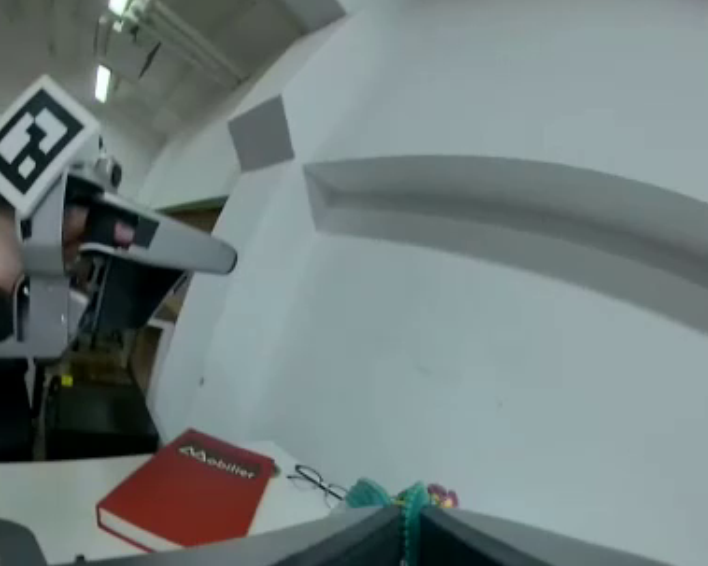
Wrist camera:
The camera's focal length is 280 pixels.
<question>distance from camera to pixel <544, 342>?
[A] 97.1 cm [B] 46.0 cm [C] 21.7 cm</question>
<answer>[B] 46.0 cm</answer>
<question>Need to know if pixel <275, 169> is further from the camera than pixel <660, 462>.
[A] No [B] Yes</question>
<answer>[B] Yes</answer>
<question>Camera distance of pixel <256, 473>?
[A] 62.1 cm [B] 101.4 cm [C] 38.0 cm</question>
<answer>[C] 38.0 cm</answer>
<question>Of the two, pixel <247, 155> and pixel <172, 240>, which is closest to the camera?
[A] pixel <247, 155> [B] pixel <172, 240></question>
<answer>[B] pixel <172, 240></answer>
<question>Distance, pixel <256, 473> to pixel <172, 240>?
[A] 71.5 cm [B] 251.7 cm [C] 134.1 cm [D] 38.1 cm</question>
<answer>[D] 38.1 cm</answer>
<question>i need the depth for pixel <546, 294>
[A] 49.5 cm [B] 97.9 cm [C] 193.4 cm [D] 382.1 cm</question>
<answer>[A] 49.5 cm</answer>
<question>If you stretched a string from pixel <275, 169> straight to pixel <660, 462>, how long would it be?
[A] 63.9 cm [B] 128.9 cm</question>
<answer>[B] 128.9 cm</answer>
